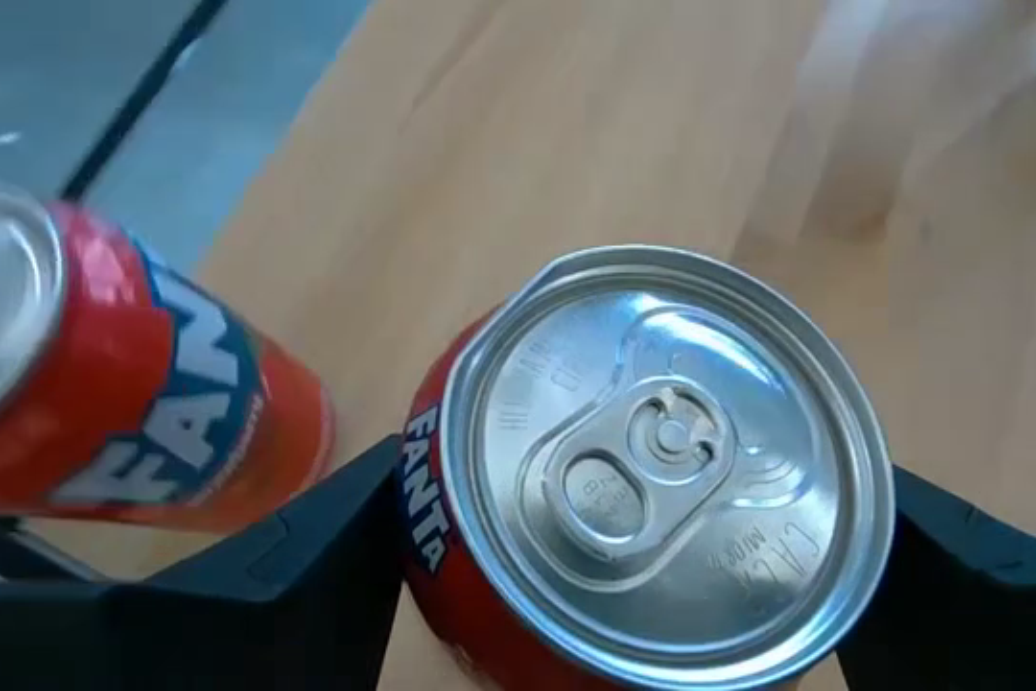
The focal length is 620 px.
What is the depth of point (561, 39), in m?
0.283
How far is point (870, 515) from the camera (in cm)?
7.4
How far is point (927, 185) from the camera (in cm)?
40.4
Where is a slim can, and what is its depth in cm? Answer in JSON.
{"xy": [645, 492], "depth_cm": 7.3}
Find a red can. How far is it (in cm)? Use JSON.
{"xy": [108, 405], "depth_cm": 11.8}
